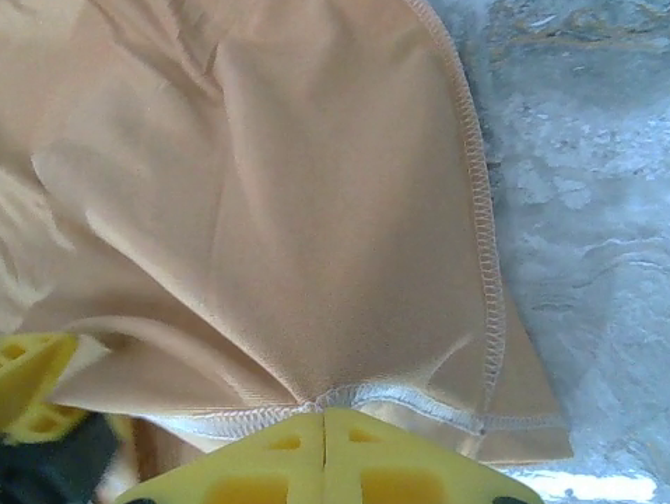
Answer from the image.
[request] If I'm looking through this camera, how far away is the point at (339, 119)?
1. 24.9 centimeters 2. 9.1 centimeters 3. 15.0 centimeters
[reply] 1. 24.9 centimeters
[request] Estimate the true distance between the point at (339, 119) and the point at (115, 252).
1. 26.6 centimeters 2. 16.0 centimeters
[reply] 2. 16.0 centimeters
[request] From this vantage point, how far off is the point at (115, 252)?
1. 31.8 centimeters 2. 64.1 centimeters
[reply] 1. 31.8 centimeters
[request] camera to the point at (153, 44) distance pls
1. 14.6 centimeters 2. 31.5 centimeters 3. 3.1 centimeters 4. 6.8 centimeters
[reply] 2. 31.5 centimeters
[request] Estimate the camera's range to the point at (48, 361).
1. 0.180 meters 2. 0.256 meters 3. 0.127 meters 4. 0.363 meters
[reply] 2. 0.256 meters
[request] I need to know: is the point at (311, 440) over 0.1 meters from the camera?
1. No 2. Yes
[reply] 1. No
